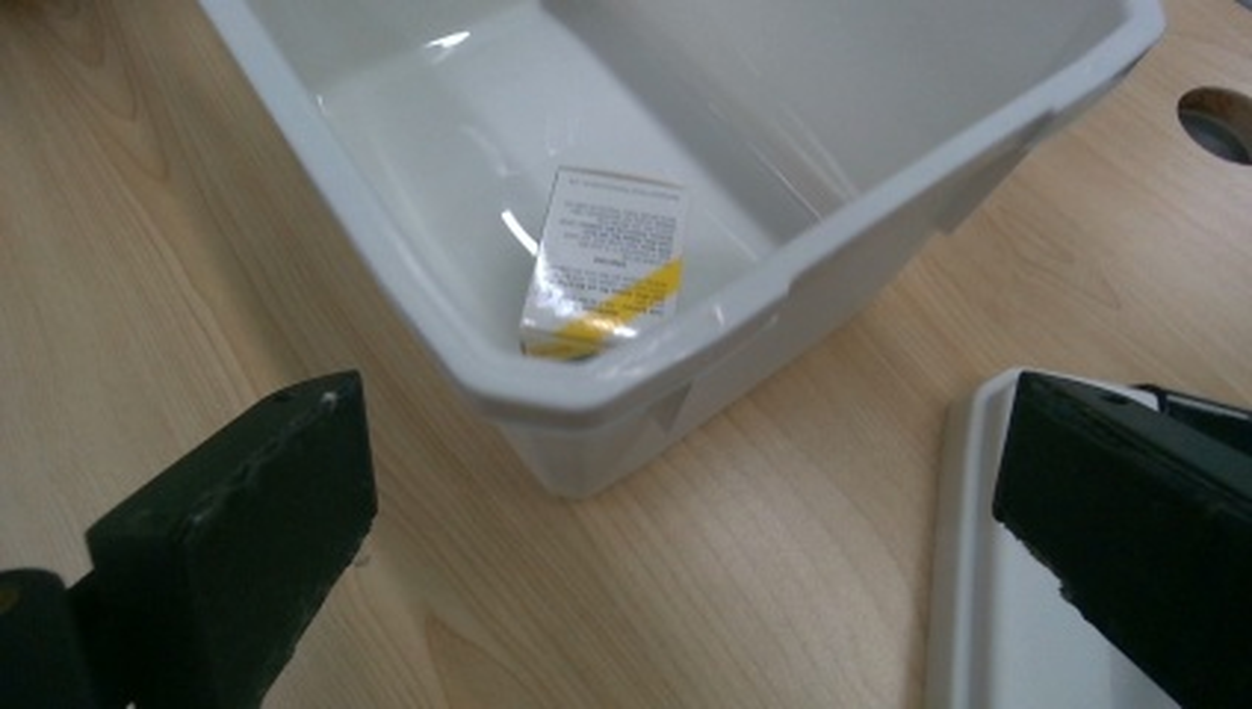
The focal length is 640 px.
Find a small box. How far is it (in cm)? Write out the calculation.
Position in the image: (606, 282)
Edges: (537, 258), (680, 282)
Size in pixels = sqrt((680 - 537)^2 + (282 - 258)^2) = 145 px
True size ≈ 4.6 cm
Depth = focal length * true size / size in pixels = 640 * 4.6 / 145 = 20.3 cm
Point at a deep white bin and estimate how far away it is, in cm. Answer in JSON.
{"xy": [698, 113], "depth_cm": 29.3}
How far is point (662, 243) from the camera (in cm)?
20.6
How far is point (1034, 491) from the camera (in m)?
0.078
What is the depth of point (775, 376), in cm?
24.1
